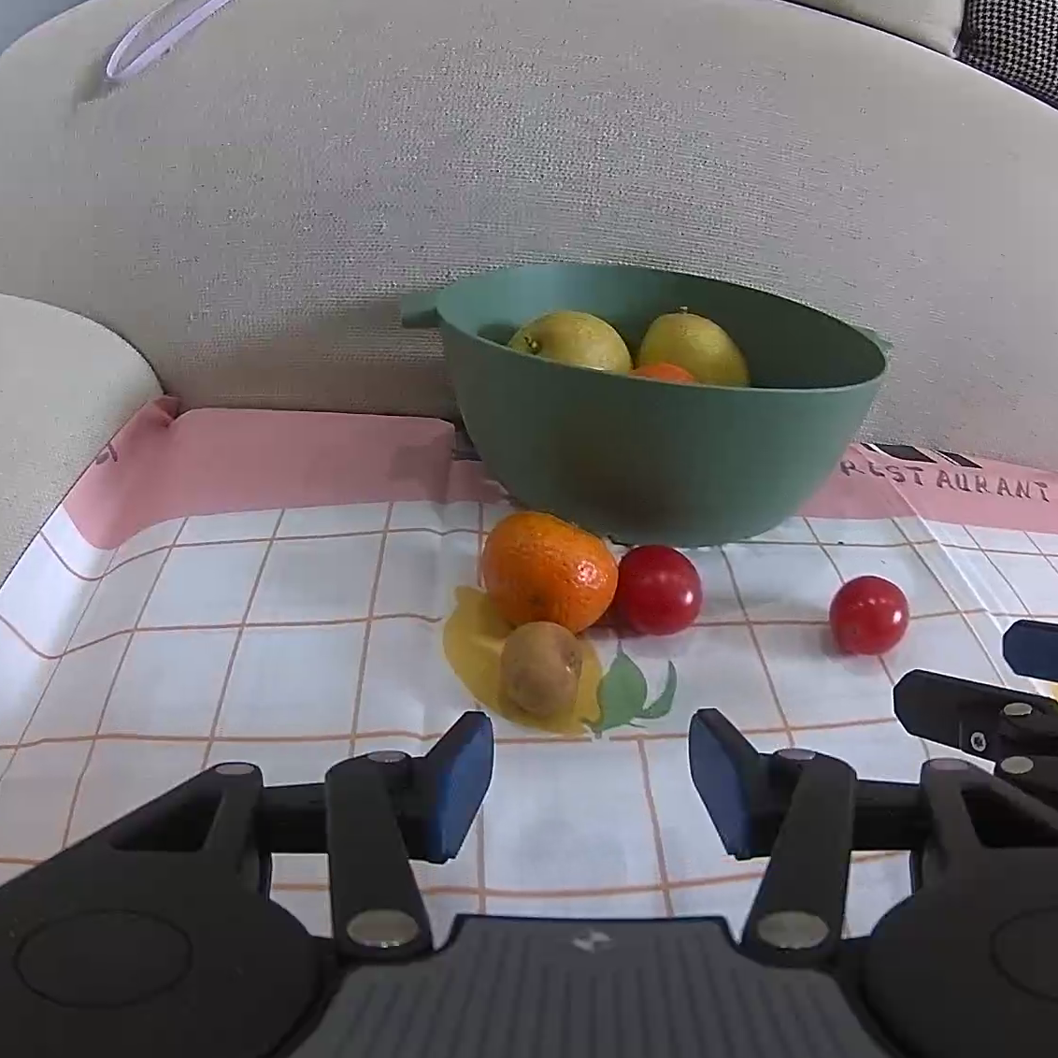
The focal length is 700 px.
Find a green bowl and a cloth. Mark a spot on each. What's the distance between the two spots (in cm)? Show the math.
Green bowl: pixel (662, 459), depth ≈ 22.6 cm
Cloth: pixel (231, 591), depth ≈ 23.7 cm
Difference in the image plane ≈ 16.5 cm
Depth difference = 23.7 - 22.6 = 1.1 cm
Straight-line distance = √(difference in the image plane² + depth difference²) = √(16.5² + 1.1²) = 16.5 cm
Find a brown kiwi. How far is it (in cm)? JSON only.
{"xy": [540, 666], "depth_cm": 19.6}
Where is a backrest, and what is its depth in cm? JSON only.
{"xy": [492, 152], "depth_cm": 32.5}
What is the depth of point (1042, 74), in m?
0.374
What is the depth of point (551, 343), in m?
0.303
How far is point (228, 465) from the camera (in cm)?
30.9
